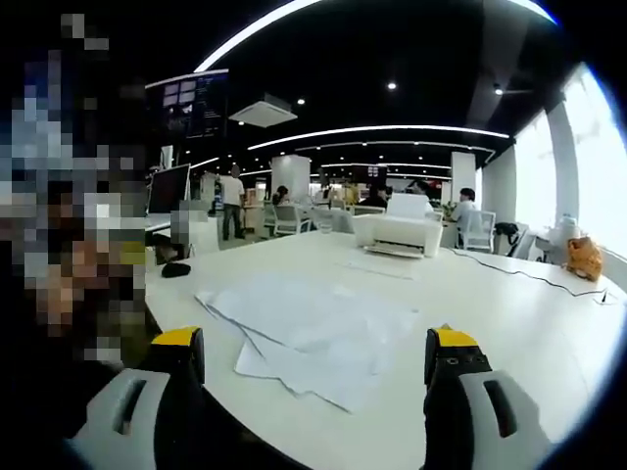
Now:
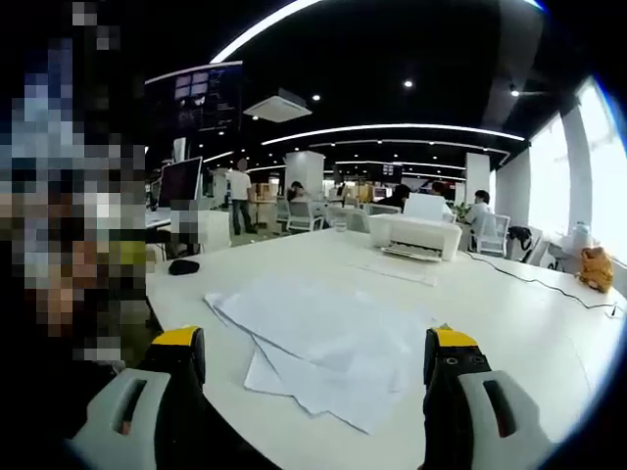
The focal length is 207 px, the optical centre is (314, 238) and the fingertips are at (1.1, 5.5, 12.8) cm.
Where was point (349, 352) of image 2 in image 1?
[332, 340]
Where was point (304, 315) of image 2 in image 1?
[289, 309]
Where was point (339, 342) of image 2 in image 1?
[323, 332]
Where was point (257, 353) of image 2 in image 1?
[246, 343]
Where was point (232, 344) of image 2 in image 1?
[223, 335]
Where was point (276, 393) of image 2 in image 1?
[264, 376]
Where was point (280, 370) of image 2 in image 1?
[267, 357]
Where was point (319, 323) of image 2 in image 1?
[304, 316]
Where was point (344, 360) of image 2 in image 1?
[327, 347]
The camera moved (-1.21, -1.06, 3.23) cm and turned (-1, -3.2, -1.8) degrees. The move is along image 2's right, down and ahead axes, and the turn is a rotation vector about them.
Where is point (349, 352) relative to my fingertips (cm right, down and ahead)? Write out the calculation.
Match in image 1: (332, 340)
Lens distortion: too large to triangulate
Depth: about 27.3 cm
Right of the camera: about 5.3 cm
Down from the camera: about 17.1 cm
From the fingertips = (right, down, depth) - fingertips = (5.3, 17.1, 27.3) - (1.1, 5.5, 12.8) = (4.2, 11.6, 14.5) cm
Between the fingers? no
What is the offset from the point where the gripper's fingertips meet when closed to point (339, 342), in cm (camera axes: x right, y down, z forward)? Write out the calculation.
Match in image 1: (323, 332)
Lens distortion: too large to triangulate
Depth: about 29.7 cm
Right of the camera: about 4.0 cm
Down from the camera: about 16.5 cm
From the fingertips = (right, down, depth) - fingertips = (4.0, 16.5, 29.7) - (1.1, 5.5, 12.8) = (2.9, 11.0, 16.9) cm
Between the fingers? no
